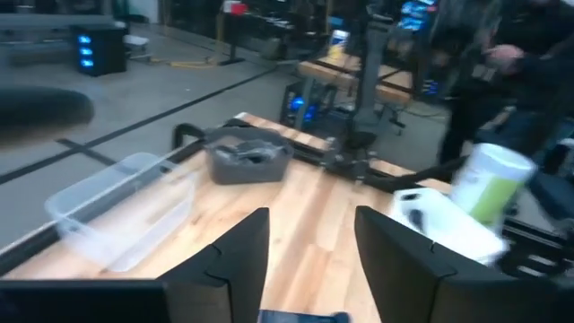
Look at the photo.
From the surface at (144, 144) to the surface at (115, 152) it is twenty-three centimetres.
Between the surface at (21, 38) and the surface at (142, 218), the greater distance from the camera belongs to the surface at (21, 38).
Given the surface at (220, 169) and the surface at (115, 152), the farther one from the lens is the surface at (115, 152).
Seen from the camera, the surface at (144, 144) lies at a depth of two hundred thirty-two centimetres.
Of the surface at (83, 56) and the surface at (342, 193), the one farther from the camera is the surface at (83, 56).
The vector from the surface at (342, 193) to the surface at (83, 56) has a length of three hundred fifty-six centimetres.
